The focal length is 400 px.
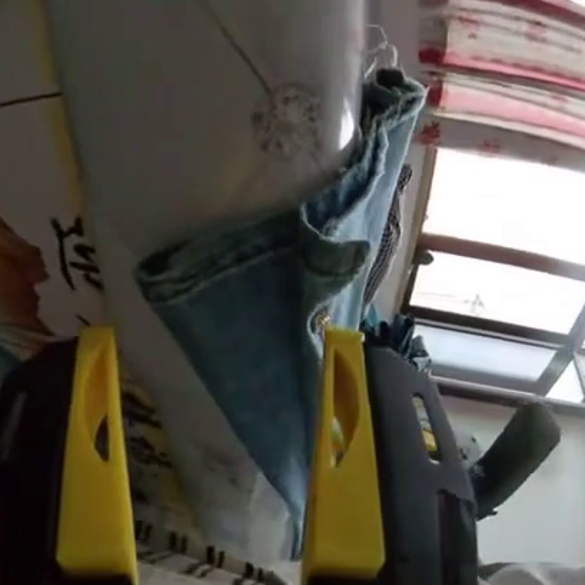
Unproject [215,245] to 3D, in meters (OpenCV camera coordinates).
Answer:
(-0.034, -0.021, 0.176)

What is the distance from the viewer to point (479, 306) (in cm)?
258.4

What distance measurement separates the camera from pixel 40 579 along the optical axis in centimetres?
4.7

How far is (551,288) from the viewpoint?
240.8 cm

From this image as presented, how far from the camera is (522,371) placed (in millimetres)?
2691

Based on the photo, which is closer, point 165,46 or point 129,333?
point 165,46

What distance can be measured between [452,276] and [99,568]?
8.700 ft

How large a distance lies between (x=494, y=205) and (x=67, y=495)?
245.6 cm

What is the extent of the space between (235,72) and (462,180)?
2.23m

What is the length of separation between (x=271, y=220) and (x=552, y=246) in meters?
2.61

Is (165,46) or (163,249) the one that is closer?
(165,46)

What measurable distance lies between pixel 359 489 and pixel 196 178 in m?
0.14

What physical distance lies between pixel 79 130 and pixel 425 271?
8.191 feet

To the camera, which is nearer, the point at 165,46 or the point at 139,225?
the point at 165,46

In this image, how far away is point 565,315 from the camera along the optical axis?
2504mm

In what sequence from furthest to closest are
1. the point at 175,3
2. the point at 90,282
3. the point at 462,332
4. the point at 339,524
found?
the point at 462,332 → the point at 90,282 → the point at 175,3 → the point at 339,524

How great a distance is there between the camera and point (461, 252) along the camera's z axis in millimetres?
2325

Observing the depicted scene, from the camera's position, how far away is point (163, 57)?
0.461ft

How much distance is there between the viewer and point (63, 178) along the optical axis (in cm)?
20.8

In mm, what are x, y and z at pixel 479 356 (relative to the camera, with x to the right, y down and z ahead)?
(1316, 420, 2643)

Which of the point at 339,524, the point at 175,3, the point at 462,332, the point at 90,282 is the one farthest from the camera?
the point at 462,332

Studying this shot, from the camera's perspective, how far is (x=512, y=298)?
8.220 ft

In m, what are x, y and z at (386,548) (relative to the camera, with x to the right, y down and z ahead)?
(0.019, 0.045, 0.063)
